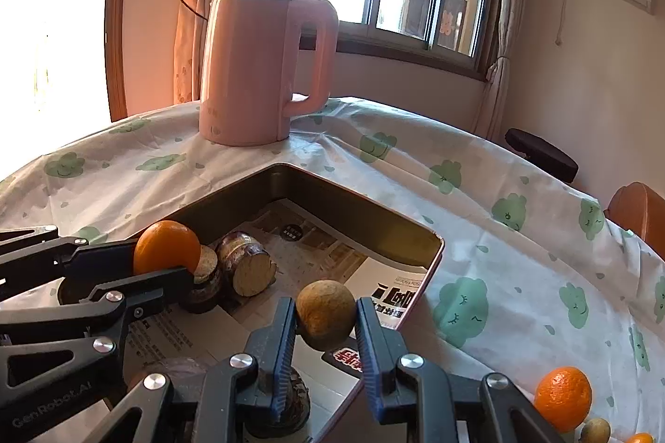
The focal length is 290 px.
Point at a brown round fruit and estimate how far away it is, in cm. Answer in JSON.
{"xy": [324, 313], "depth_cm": 10.5}
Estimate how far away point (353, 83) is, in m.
1.251
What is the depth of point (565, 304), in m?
0.198
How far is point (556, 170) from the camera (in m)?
1.387
